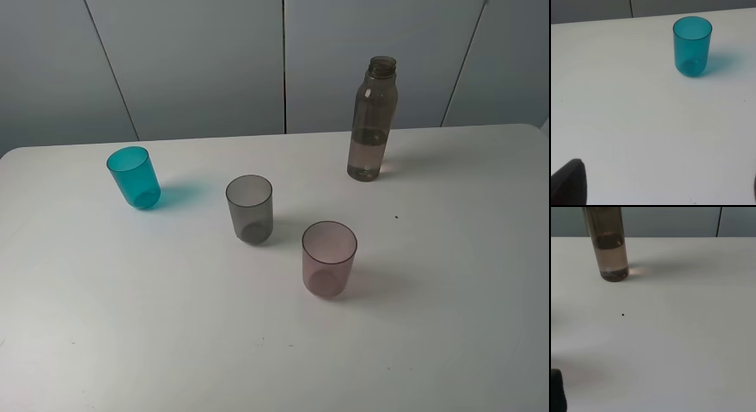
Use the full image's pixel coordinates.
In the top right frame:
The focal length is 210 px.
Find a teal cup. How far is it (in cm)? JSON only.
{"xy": [692, 46], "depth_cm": 41.2}
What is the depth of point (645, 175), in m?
0.35
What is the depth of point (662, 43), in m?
0.56
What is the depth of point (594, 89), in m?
0.47
